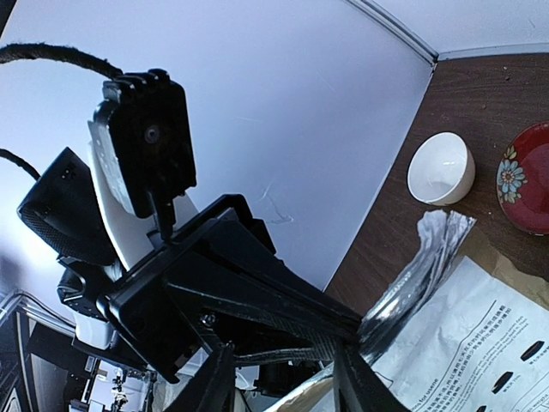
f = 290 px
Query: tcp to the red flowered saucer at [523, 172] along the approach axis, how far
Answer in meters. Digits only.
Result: 0.226
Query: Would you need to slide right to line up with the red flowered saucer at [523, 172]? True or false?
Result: True.
